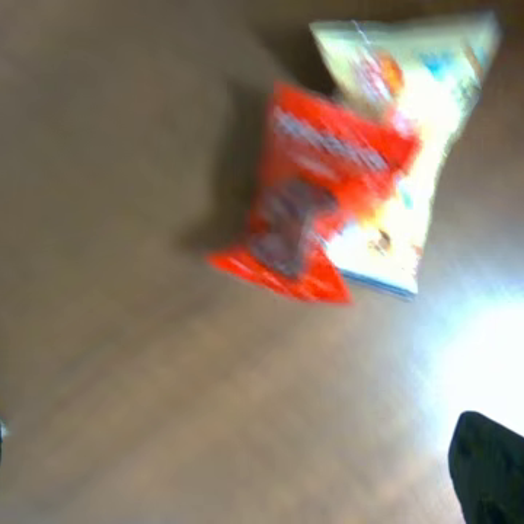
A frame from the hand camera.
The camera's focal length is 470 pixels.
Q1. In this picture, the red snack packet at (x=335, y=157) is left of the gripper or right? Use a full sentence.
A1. To grasp the red snack packet, the jaws have to slide right.

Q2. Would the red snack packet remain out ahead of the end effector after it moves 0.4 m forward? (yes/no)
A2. no

